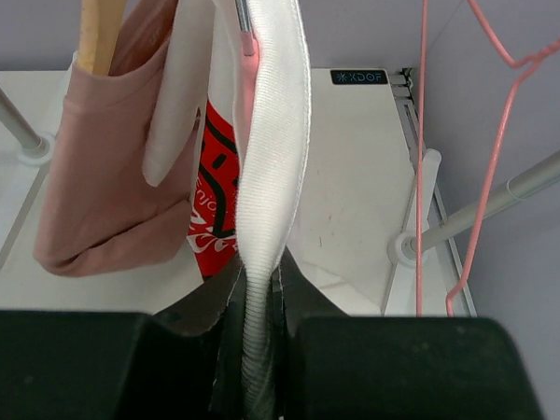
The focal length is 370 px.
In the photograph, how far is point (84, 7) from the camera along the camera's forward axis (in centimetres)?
19.6

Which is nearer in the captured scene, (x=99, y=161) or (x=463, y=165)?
(x=99, y=161)

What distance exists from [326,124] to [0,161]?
1.683 feet

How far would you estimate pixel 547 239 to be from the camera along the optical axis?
0.469 m

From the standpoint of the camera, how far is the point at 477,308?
0.601m

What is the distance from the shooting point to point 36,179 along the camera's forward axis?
1.713 feet

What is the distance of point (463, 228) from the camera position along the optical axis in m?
0.421

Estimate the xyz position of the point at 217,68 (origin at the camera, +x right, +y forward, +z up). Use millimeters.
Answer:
(-34, 200, 78)

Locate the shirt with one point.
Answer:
(278, 121)

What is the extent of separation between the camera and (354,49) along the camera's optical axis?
0.655 meters

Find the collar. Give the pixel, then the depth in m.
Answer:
(273,141), 0.119 m

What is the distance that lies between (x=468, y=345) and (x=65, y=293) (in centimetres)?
56.0

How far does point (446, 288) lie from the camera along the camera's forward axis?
0.577 metres

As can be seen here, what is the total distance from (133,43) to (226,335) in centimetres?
23.7

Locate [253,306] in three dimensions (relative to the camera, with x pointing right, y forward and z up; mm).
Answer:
(-8, 112, -29)

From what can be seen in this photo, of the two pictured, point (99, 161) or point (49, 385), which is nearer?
point (49, 385)

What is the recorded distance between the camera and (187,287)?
51.5 cm

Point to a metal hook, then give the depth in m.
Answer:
[241, 7], 0.123 m

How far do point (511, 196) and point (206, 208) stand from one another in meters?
0.280

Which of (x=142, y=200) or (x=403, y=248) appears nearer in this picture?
(x=142, y=200)
